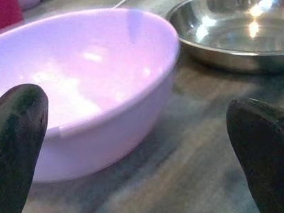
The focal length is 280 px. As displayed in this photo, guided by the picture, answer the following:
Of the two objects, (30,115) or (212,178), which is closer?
(30,115)

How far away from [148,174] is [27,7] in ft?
1.48

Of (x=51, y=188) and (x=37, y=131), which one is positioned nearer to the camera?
(x=37, y=131)

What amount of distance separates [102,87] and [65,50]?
0.148 feet

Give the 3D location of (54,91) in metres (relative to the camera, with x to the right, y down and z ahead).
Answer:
(-0.070, -0.012, 0.218)

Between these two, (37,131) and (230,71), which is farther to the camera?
(230,71)

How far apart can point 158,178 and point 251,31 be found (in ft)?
0.61

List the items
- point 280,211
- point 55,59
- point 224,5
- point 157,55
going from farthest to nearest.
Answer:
point 224,5
point 55,59
point 157,55
point 280,211

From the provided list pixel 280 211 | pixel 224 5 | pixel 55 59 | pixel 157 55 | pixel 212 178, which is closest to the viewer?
pixel 280 211

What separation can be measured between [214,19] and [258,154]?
0.23 metres

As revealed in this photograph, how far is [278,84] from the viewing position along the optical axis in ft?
0.69

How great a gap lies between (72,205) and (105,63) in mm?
113

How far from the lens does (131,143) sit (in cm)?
15.8

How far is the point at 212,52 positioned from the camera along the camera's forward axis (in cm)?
21.6

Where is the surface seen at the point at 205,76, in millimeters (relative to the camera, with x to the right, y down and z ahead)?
(51, -25, 231)

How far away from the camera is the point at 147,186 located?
0.500 feet

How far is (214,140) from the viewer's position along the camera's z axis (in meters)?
0.17

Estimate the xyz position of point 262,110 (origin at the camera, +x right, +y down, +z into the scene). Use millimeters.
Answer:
(36, 1, 87)

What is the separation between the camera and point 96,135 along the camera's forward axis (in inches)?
5.07

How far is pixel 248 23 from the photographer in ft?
0.93

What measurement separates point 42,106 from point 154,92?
5.7 cm

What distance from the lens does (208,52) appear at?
21.8 cm

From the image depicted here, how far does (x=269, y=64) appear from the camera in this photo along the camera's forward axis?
20.5cm
